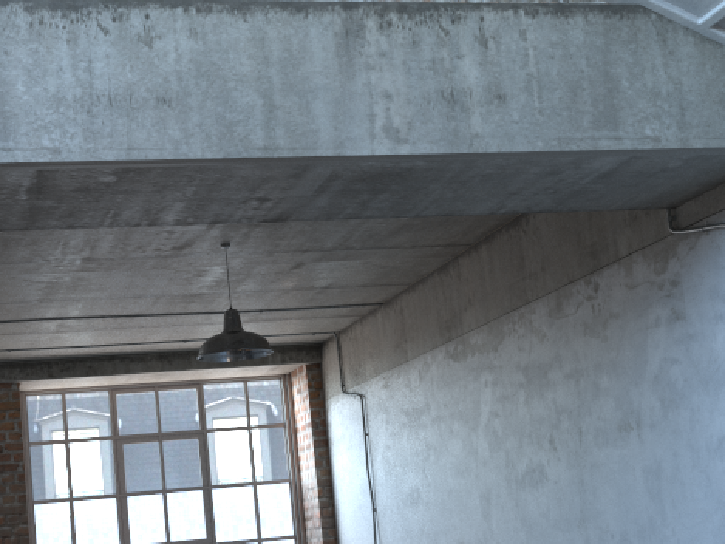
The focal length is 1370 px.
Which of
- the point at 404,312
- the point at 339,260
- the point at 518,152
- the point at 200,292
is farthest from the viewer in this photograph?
the point at 404,312

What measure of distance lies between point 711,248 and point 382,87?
7.10ft

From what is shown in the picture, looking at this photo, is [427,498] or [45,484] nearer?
[427,498]

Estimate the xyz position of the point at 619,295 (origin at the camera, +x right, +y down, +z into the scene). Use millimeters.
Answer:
(1469, 140, 7910)

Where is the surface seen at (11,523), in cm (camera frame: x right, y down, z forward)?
(-336, 240, 1292)

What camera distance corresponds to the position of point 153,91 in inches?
215

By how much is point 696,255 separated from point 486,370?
9.75 feet

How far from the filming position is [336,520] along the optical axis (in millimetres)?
13793

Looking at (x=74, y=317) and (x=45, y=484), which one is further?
(x=45, y=484)

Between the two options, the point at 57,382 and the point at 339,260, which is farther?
the point at 57,382

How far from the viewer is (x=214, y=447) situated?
1442 cm

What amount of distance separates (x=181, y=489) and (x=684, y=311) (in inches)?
319

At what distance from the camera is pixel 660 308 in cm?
747

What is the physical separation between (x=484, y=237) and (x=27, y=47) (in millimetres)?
4971

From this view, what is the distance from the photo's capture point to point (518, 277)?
9.25m

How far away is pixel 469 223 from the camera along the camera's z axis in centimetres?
929

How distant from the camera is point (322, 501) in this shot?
13.8 meters

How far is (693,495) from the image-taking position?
7201mm

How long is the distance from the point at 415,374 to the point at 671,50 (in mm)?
5523

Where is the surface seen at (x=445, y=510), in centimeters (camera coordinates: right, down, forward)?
(66, 188, 1075)

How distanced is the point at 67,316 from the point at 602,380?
4846mm

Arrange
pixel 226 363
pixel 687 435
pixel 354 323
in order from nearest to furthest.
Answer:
pixel 687 435 → pixel 354 323 → pixel 226 363

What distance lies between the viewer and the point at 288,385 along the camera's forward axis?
14678 millimetres
